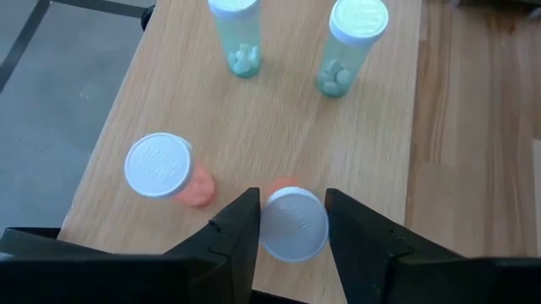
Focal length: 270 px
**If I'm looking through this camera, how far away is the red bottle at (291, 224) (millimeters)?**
99 mm or so.

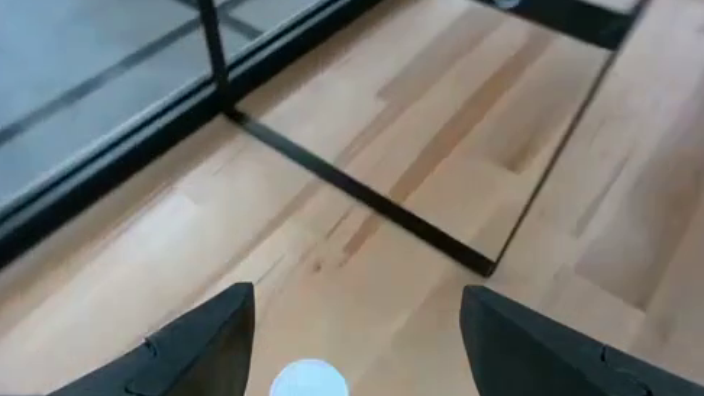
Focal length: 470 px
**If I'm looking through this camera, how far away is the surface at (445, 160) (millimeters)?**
296 mm or so.

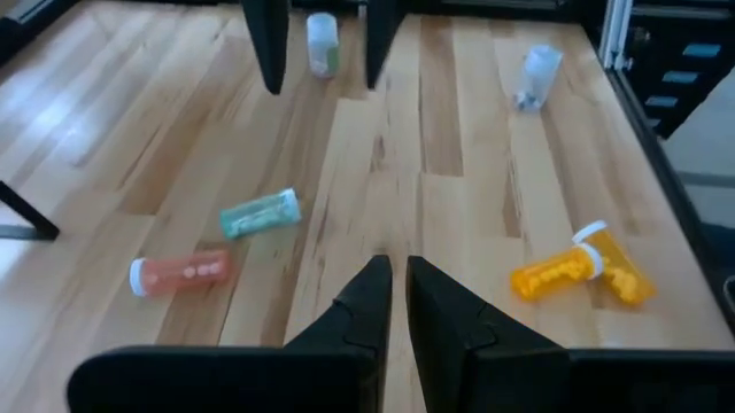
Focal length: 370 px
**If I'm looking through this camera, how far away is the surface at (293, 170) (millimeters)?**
345 mm or so.

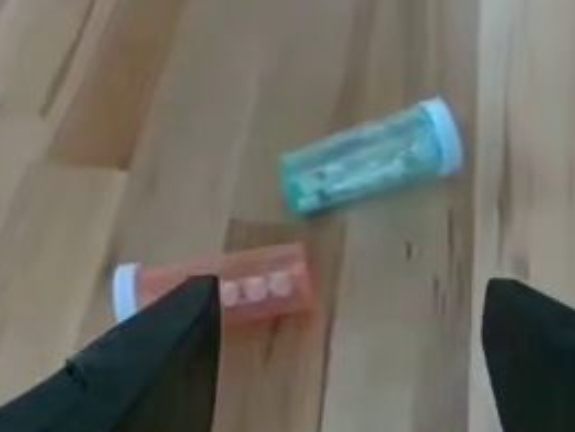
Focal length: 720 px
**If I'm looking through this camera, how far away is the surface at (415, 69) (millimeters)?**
285 mm or so.

